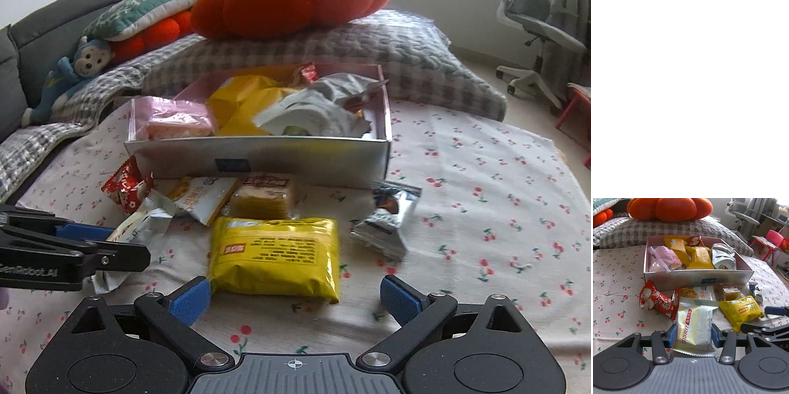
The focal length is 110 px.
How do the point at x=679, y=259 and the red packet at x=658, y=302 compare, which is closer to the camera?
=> The red packet at x=658, y=302
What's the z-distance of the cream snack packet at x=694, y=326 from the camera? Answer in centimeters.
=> 14.5 cm
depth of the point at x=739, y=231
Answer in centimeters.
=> 157.6 cm
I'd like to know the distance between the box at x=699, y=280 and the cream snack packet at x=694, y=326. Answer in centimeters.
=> 10.3 cm
